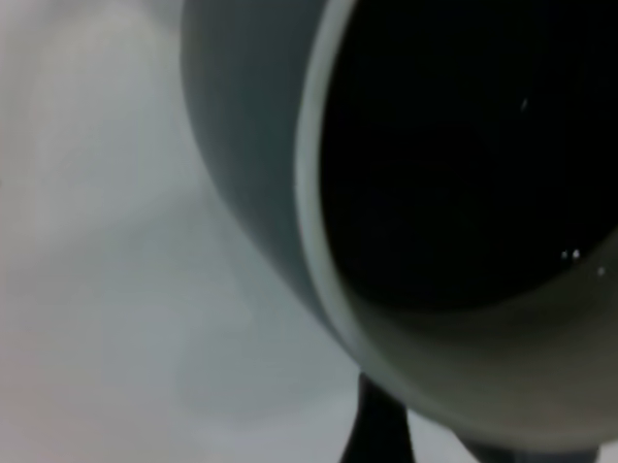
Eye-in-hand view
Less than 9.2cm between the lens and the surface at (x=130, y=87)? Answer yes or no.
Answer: no
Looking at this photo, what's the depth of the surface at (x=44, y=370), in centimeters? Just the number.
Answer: 17.8
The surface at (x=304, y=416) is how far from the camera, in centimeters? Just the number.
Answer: 20.9
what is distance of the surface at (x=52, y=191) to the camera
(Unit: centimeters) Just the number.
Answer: 15.8
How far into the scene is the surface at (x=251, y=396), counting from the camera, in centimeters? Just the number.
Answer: 20.0
